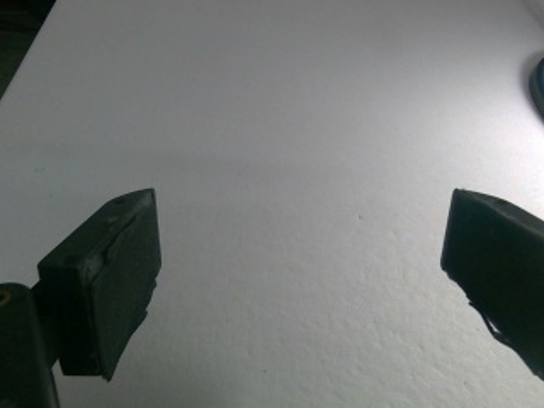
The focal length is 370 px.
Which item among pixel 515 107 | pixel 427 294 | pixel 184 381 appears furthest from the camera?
pixel 515 107

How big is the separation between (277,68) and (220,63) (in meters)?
0.03

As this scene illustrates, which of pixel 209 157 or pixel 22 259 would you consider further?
pixel 209 157

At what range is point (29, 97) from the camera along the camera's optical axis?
16.9 centimetres

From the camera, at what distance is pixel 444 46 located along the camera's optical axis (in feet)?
0.85

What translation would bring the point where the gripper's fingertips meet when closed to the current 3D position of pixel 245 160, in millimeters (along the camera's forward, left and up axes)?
(56, 19, 22)

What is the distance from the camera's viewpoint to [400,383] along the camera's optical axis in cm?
12.4

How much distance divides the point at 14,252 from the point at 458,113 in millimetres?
229

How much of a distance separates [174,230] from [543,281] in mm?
115

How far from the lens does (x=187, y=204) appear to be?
5.88 inches

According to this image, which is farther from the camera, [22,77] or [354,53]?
[354,53]

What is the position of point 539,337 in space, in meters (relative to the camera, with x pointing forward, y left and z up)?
(0.070, -0.050, -0.025)

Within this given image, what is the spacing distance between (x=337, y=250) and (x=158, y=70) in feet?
0.43

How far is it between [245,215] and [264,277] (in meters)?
0.03

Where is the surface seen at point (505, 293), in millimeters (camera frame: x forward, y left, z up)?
(77, -48, -19)

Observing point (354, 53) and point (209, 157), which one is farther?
point (354, 53)

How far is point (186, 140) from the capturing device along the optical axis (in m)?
0.17

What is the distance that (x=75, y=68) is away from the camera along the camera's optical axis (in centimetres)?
18.4

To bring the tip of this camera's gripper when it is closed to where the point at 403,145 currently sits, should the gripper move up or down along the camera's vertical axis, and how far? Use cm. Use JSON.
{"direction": "up", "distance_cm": 3.2}

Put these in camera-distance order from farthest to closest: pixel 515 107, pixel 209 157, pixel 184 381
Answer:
pixel 515 107 > pixel 209 157 > pixel 184 381

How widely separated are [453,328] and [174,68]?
7.02 inches

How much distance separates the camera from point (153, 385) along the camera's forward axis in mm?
112

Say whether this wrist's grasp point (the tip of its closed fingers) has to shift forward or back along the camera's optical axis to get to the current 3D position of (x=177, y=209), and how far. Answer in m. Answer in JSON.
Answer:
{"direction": "forward", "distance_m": 0.036}

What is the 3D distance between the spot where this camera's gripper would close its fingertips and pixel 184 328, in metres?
0.06

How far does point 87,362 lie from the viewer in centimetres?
6.4

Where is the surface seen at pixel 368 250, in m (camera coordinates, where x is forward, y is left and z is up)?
(0.152, -0.039, -0.019)

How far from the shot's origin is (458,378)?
0.422 feet
